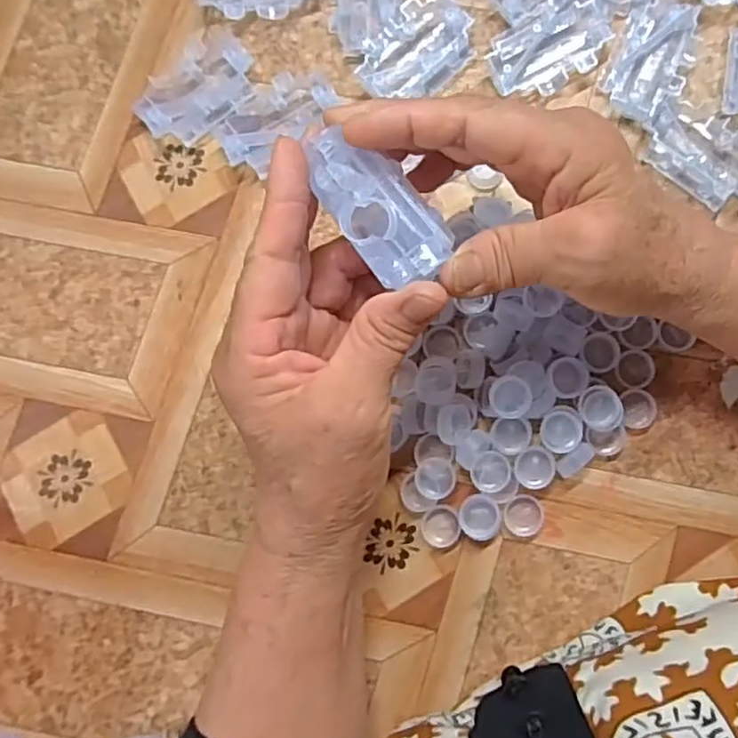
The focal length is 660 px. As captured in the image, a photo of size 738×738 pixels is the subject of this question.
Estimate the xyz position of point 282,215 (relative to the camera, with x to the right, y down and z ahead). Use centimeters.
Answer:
(-2.8, -5.9, 25.4)

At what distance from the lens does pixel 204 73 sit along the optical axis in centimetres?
38.9

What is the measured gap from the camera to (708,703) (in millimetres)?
214

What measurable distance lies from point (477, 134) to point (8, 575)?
1.100 ft

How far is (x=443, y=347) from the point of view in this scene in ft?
1.149

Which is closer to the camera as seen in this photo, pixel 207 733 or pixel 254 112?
pixel 207 733

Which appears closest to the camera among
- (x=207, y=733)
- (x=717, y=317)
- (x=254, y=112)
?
(x=717, y=317)

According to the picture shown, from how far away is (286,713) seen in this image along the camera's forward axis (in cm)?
28.6

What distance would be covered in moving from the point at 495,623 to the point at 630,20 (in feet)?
1.092

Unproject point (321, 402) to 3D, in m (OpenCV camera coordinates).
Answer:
(-0.013, 0.010, 0.252)

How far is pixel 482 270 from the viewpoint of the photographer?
0.251m

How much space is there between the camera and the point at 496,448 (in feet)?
1.098

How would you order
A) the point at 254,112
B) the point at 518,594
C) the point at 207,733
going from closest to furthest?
1. the point at 207,733
2. the point at 518,594
3. the point at 254,112

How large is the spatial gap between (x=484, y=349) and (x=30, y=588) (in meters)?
0.266

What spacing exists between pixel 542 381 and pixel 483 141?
0.138 metres

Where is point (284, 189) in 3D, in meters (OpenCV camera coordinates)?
(-0.028, -0.069, 0.253)

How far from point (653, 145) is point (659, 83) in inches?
1.37

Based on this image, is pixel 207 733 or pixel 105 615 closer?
pixel 207 733

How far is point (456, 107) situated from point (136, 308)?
232mm

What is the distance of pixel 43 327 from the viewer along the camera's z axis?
0.403 meters

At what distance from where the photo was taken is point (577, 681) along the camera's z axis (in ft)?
0.856

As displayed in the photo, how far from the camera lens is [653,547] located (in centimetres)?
32.4
